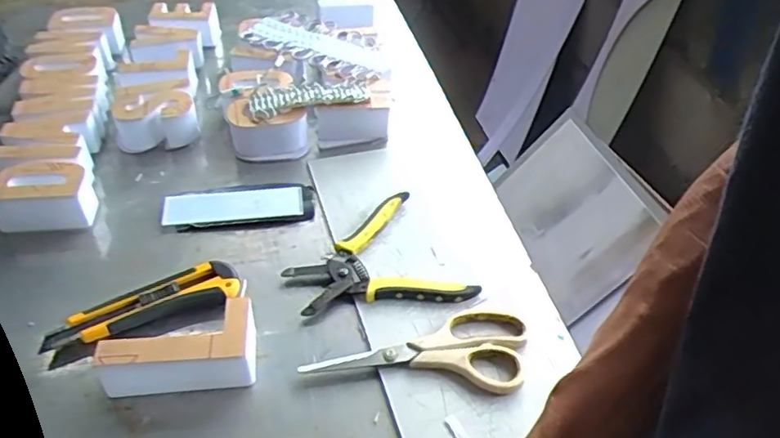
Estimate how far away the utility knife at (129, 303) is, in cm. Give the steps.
Edge pixels: (40, 347), (245, 282)
Physical span across the view ≈ 18.3 cm
Apparent span = √((245 − 40)² + (347 − 282)²) = 215 px
Focal length ≈ 620 px
Distance = focal length × physical span / apparent span = 620 × 18.3 / 215 = 52.8 cm
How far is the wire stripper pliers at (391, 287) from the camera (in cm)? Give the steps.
Edge pixels: (284, 277), (408, 192)
Physical span across the view ≈ 14.0 cm
Apparent span = √((408 − 284)² + (277 − 192)²) = 150 px
Distance = focal length × physical span / apparent span = 620 × 14.0 / 150 = 57.9 cm
